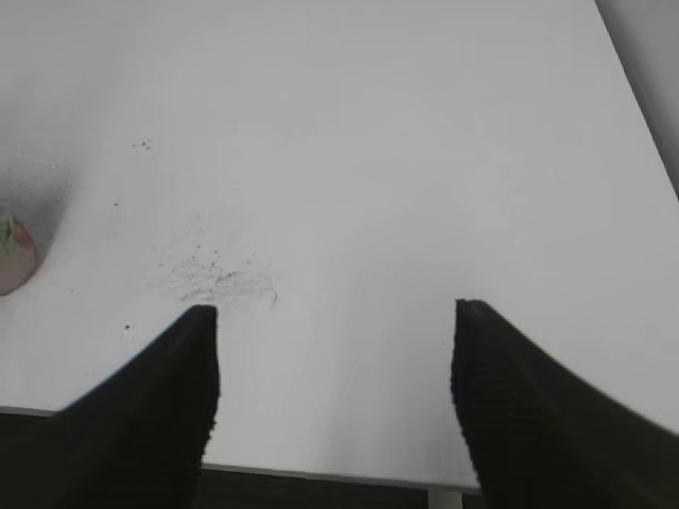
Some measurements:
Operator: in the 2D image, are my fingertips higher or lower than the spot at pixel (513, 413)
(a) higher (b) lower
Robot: a
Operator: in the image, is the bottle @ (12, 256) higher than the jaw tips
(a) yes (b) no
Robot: a
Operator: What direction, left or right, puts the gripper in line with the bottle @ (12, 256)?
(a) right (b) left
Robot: b
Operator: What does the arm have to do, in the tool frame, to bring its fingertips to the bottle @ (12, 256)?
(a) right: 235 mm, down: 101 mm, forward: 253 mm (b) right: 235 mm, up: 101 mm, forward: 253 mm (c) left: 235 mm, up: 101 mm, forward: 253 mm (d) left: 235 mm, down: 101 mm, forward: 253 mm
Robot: d
